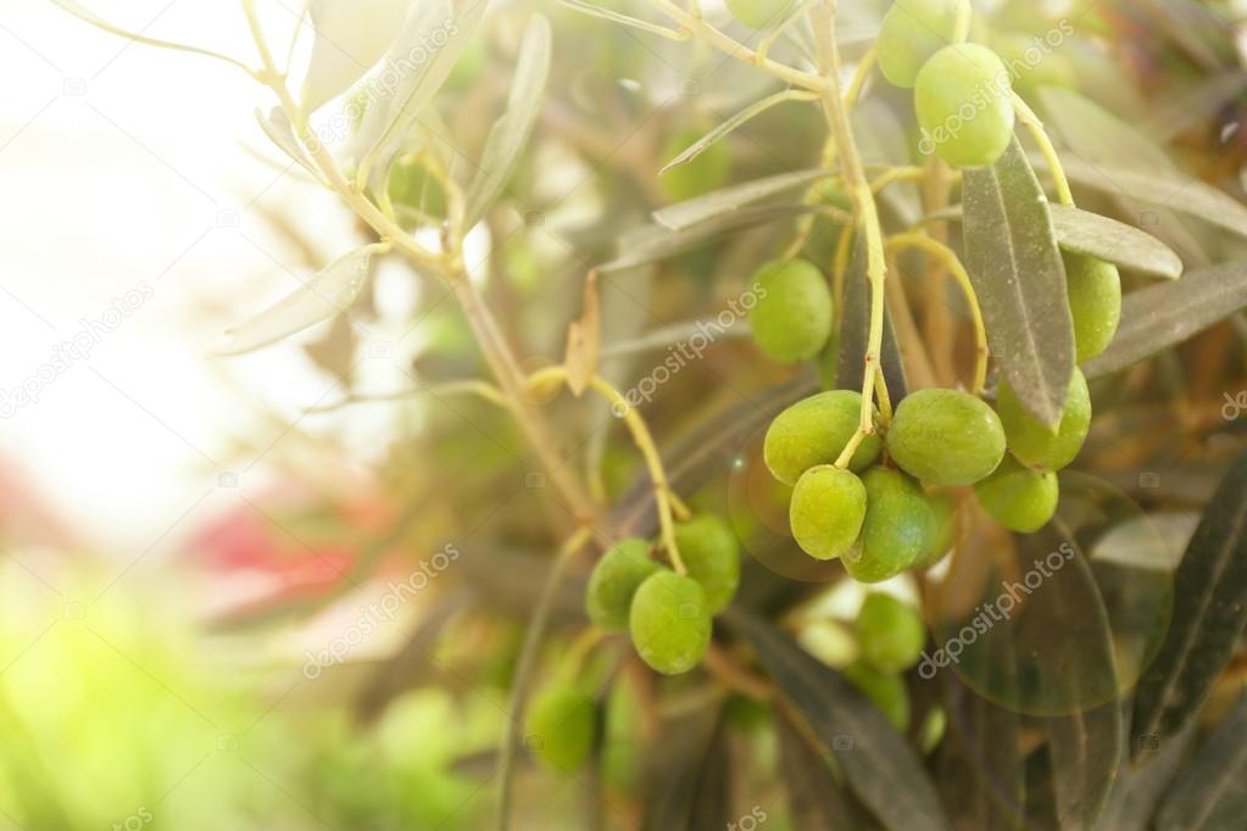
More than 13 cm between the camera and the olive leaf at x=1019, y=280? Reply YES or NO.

YES

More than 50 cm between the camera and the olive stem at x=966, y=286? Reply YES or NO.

NO

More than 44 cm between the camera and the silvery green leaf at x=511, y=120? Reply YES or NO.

NO

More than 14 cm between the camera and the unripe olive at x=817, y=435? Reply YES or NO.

YES

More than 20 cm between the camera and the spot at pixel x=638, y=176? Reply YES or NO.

YES

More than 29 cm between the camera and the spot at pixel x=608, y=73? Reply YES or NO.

YES

